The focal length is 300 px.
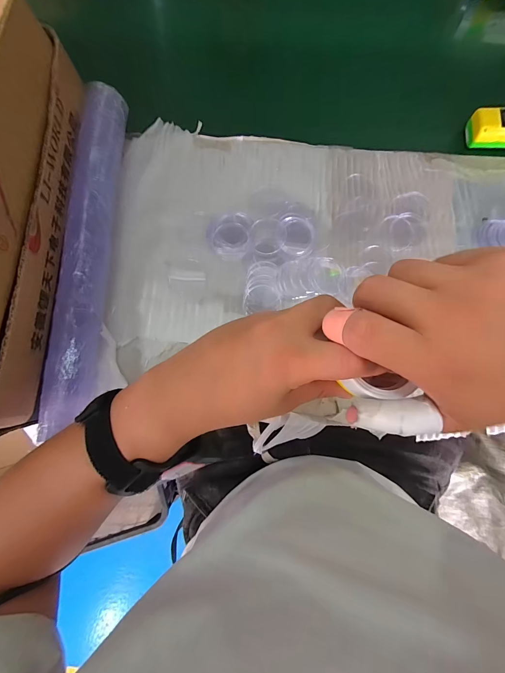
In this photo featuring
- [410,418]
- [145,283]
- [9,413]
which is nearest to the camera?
[410,418]

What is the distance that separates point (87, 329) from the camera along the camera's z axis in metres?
0.303

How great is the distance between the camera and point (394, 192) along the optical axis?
0.373 metres

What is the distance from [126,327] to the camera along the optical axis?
338mm

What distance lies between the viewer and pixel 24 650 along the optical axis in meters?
0.178

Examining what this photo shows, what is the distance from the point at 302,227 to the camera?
34.5cm

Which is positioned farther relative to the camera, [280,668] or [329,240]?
[329,240]

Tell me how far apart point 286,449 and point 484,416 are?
30.2 centimetres

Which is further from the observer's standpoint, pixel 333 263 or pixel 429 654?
pixel 333 263

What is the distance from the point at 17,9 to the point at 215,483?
1.708 feet

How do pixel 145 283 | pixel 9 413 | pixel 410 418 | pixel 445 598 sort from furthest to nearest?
1. pixel 145 283
2. pixel 9 413
3. pixel 445 598
4. pixel 410 418

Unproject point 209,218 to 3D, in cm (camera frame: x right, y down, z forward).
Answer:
(-5.1, -14.1, 35.4)

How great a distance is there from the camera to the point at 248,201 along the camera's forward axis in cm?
36.2

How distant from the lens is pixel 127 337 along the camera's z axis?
336 millimetres

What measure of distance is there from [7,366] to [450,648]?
0.362 meters

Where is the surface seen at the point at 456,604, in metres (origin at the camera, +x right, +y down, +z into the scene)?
(0.130, 0.170, 0.190)

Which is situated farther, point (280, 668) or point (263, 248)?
point (263, 248)

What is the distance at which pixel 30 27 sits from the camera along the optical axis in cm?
26.4

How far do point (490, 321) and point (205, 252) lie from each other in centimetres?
29.0

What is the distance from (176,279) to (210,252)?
0.169ft

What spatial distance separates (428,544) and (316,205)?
357 millimetres

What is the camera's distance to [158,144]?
37.3 cm

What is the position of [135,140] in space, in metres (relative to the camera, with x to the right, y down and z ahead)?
(-0.149, -0.250, 0.377)
